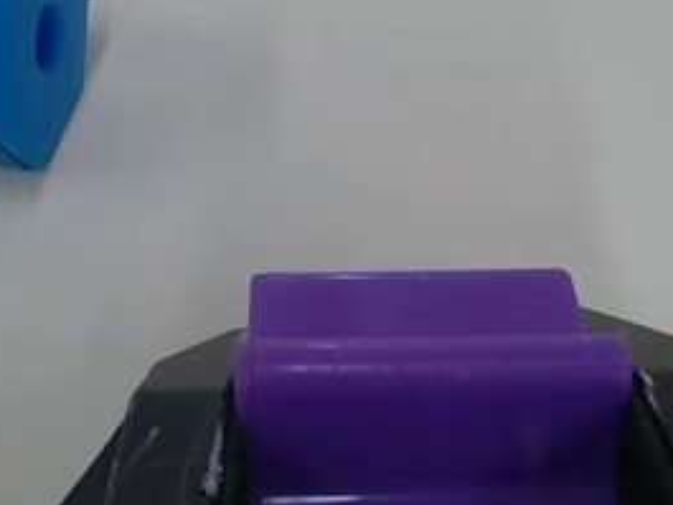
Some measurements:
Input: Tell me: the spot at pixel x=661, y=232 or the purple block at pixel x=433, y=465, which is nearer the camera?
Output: That would be the purple block at pixel x=433, y=465.
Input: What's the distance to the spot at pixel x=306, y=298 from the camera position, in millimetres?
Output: It's 90 mm away.
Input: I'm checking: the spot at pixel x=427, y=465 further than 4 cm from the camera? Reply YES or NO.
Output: YES
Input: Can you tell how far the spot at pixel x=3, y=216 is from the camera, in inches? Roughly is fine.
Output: About 5 in.
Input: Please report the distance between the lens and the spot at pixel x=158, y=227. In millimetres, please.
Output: Approximately 130 mm.
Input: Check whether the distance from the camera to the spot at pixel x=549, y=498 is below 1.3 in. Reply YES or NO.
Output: NO
